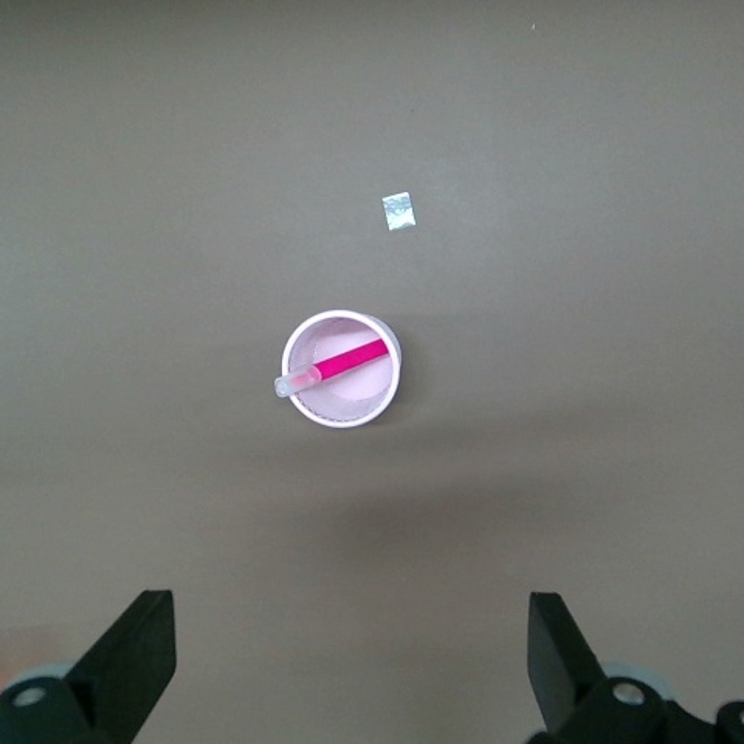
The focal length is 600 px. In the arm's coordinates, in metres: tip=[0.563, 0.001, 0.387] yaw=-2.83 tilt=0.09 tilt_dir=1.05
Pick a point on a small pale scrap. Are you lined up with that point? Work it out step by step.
Small pale scrap: pixel (399, 213)
Going straight down, the gripper lands at: (410, 382)
Offset right in the image ~ -0.008 m
Offset up in the image ~ 0.150 m
Image right, in the arm's axes = (cos(yaw), sin(yaw)) = (cos(-2.83), sin(-2.83)) = (-0.952, -0.307)
Image up, in the arm's axes = (-sin(yaw), cos(yaw)) = (0.307, -0.952)
Move = offset right * image right + offset up * image up = -0.008 * (-0.952, -0.307) + 0.150 * (0.307, -0.952) = (0.054, -0.140) m
New position = tip + move = (0.563, 0.001) + (0.054, -0.140) = (0.617, -0.139) m
Length of the move = sqrt(0.054**2 + (-0.140)**2) = 0.150 m
Lined up (within 0.02 m)? 0.150 >= 0.02, so no
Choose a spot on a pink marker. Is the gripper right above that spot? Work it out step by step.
Pink marker: pixel (316, 372)
Going straight down, the gripper lands at: (410, 382)
Offset right in the image ~ -0.078 m
Offset up in the image ~ 0.015 m
Image right, in the arm's axes = (cos(yaw), sin(yaw)) = (cos(-2.83), sin(-2.83)) = (-0.952, -0.307)
Image up, in the arm's axes = (-sin(yaw), cos(yaw)) = (0.307, -0.952)
Move = offset right * image right + offset up * image up = -0.078 * (-0.952, -0.307) + 0.015 * (0.307, -0.952) = (0.079, 0.010) m
New position = tip + move = (0.563, 0.001) + (0.079, 0.010) = (0.642, 0.011) m
Length of the move = sqrt(0.079**2 + 0.010**2) = 0.080 m
Lined up (within 0.02 m)? 0.080 >= 0.02, so no
